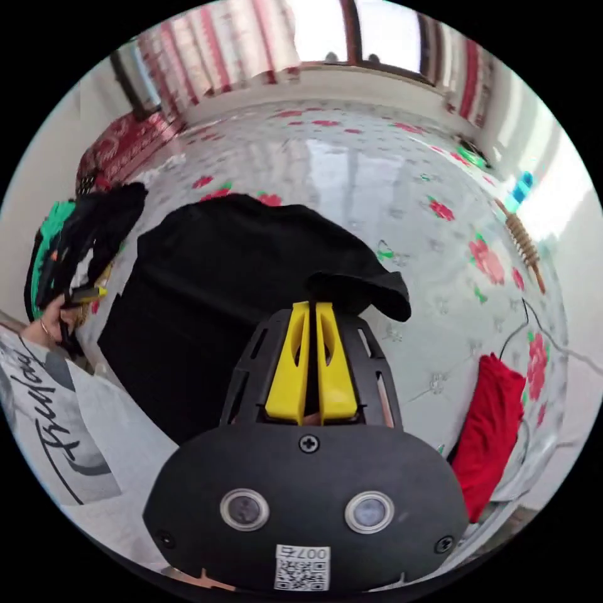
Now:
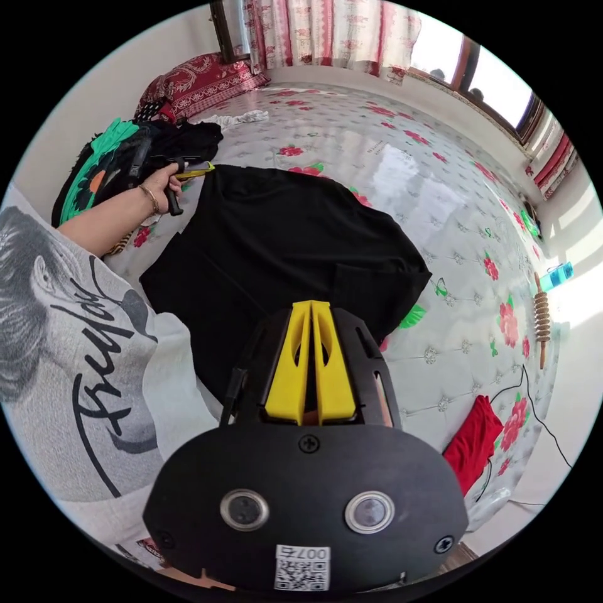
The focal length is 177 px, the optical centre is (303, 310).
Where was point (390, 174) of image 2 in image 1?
[302, 165]
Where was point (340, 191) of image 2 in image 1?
[248, 199]
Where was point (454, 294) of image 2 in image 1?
[404, 253]
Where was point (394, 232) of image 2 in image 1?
[310, 215]
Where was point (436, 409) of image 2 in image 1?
[431, 393]
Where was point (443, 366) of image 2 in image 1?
[419, 339]
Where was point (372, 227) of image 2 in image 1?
[286, 219]
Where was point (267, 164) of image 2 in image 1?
[184, 201]
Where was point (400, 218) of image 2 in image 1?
[317, 200]
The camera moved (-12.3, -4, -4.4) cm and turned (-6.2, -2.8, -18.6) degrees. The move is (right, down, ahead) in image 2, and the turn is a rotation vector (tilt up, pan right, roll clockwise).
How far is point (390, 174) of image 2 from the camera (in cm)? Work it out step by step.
In image 1: (302, 165)
Lens distortion: too large to triangulate
Estimated depth: about 46.9 cm
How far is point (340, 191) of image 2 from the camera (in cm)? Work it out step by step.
In image 1: (248, 199)
Lens distortion: too large to triangulate
Estimated depth: about 42.1 cm
